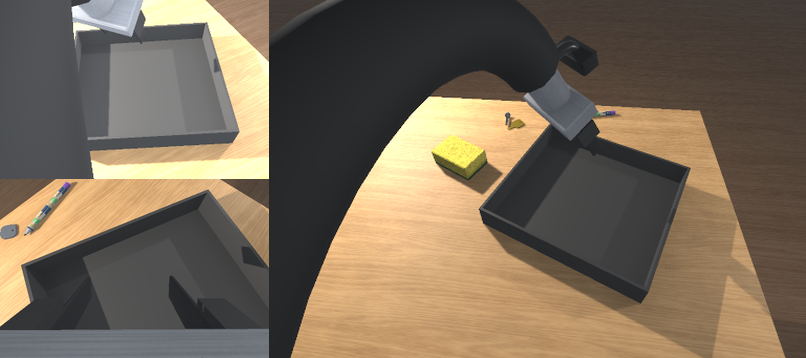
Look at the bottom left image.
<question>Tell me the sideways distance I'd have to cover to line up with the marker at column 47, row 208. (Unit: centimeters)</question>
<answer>Left by 15.4 cm</answer>
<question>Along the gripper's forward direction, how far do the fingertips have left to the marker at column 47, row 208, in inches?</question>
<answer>7.6 in</answer>
